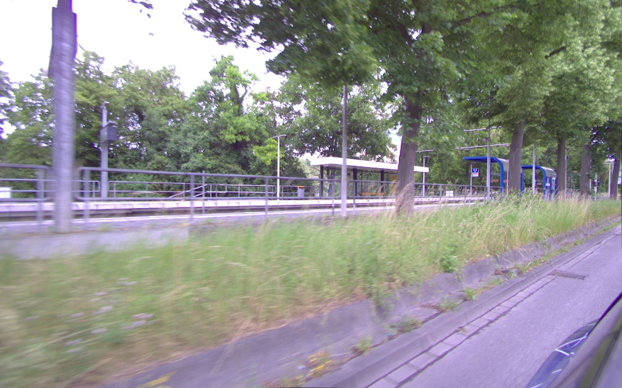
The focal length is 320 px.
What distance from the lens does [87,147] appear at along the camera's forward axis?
874 inches

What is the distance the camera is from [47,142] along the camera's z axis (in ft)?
81.8

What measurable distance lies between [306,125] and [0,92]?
1688 centimetres

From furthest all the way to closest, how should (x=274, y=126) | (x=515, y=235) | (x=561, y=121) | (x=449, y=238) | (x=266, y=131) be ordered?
(x=274, y=126) > (x=266, y=131) > (x=561, y=121) > (x=515, y=235) > (x=449, y=238)

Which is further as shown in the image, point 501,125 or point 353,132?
point 353,132

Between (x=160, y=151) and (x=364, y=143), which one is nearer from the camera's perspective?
(x=160, y=151)

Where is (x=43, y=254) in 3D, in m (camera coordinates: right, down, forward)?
(-3.41, 0.80, 4.16)

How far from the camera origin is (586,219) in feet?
37.1

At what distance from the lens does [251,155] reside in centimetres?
2422

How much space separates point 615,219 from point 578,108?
24.1ft

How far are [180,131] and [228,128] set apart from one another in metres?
3.31

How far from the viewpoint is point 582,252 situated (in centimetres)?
809

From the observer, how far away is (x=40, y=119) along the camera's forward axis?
25.5 m

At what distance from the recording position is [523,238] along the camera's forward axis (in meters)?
6.91

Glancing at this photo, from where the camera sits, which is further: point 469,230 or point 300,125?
point 300,125

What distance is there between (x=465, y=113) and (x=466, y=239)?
8.82 metres

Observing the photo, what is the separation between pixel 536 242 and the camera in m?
7.18

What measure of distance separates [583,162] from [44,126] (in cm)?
4200

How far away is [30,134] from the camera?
21.0 metres

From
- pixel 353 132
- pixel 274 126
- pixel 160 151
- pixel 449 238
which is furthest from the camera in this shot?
pixel 353 132

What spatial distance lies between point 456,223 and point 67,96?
7115mm

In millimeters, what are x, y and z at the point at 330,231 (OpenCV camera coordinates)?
(376, 637, 5151)

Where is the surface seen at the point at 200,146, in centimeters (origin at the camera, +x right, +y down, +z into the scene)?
(-780, -307, 2347)
